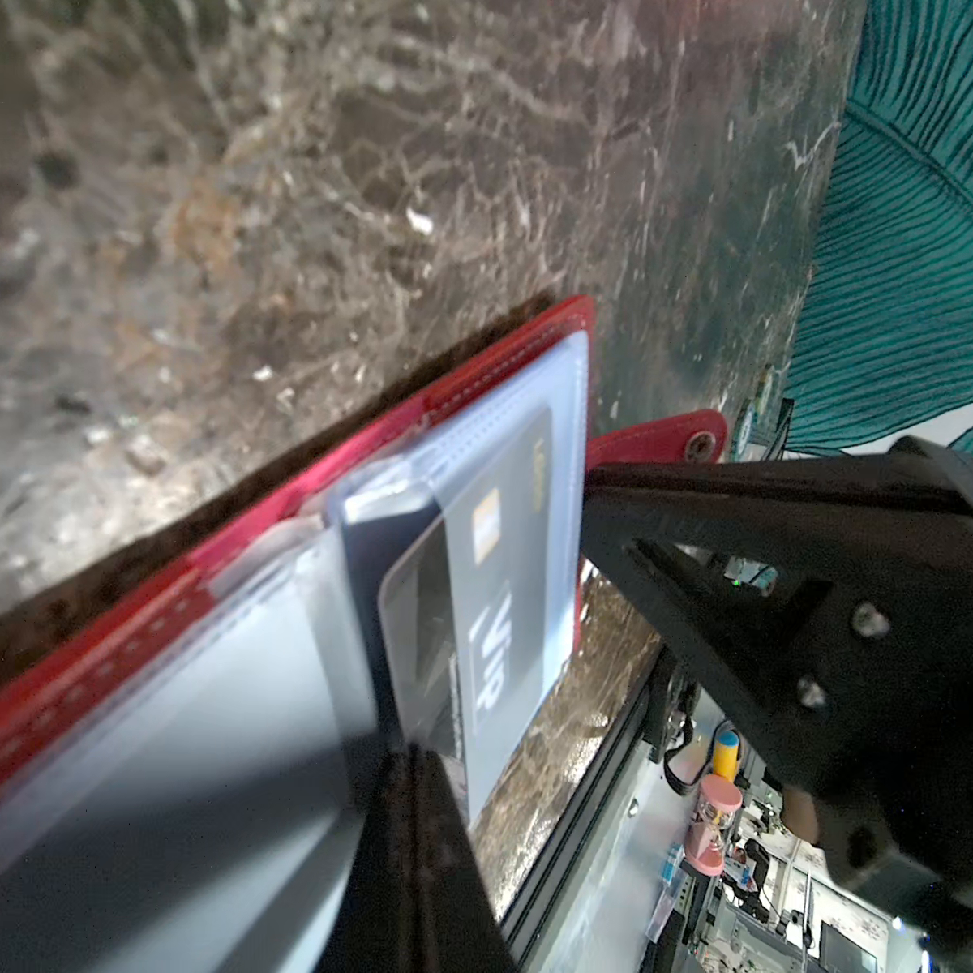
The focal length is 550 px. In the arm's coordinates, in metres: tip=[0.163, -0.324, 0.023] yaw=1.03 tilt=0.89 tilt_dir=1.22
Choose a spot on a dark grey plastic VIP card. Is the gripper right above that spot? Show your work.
Dark grey plastic VIP card: pixel (497, 623)
Spot straight below the gripper: (358, 753)
Gap right in the picture ≈ 0.028 m
Gap up in the picture ≈ 0.017 m
Picture right, in the arm's axes = (cos(yaw), sin(yaw)) = (cos(1.03), sin(1.03)) = (0.515, 0.857)
Picture up, in the arm's axes = (-sin(yaw), cos(yaw)) = (-0.857, 0.515)
Move = gap right · picture right + gap up · picture up = 0.028 · (0.515, 0.857) + 0.017 · (-0.857, 0.515) = (0.000, 0.033) m
Goal = tip + move = (0.163, -0.324) + (0.000, 0.033) = (0.163, -0.291) m
Distance to move = √(0.000² + 0.033²) = 0.033 m
Lined up (within 0.02 m)? 0.033 ≥ 0.02, so no
